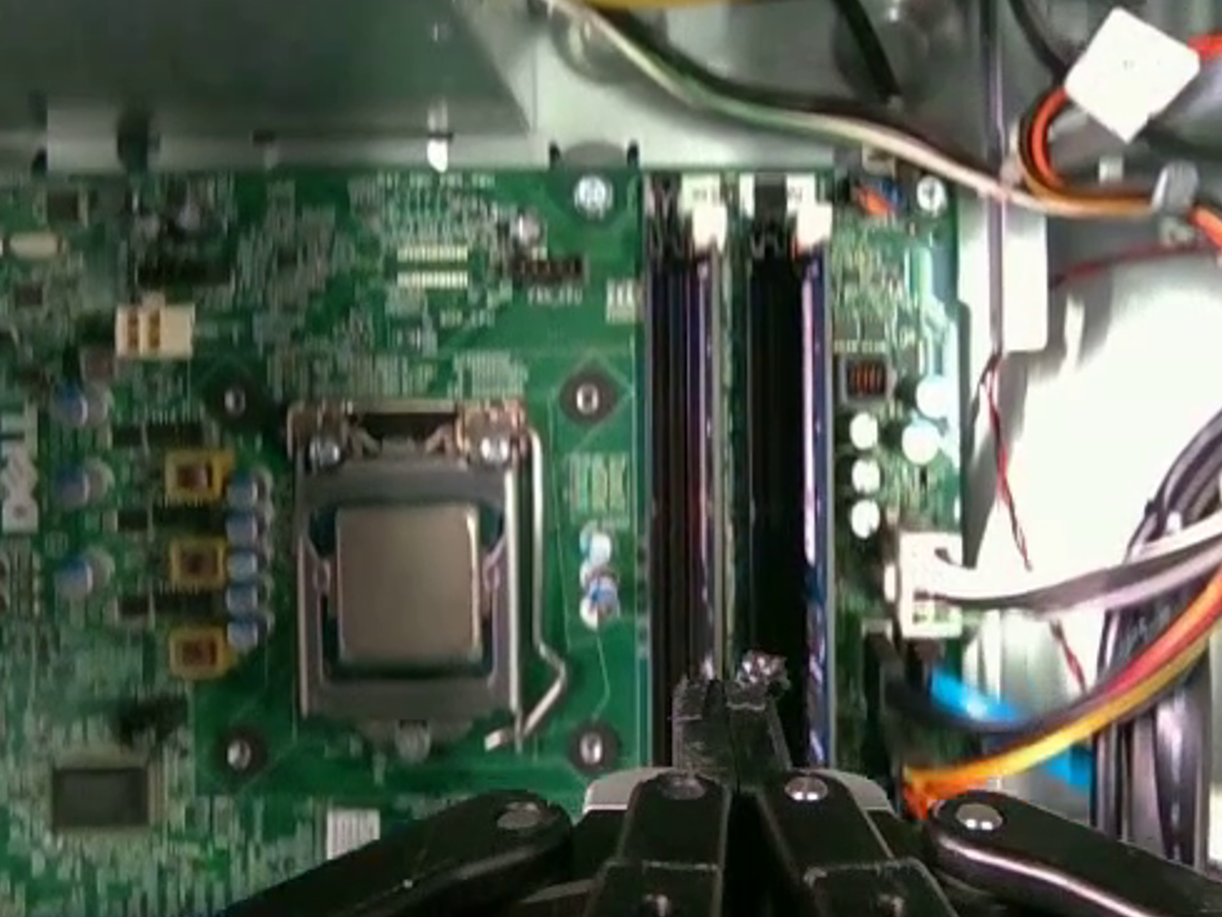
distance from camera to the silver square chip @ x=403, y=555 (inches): 8.1
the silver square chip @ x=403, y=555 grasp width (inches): 1.2
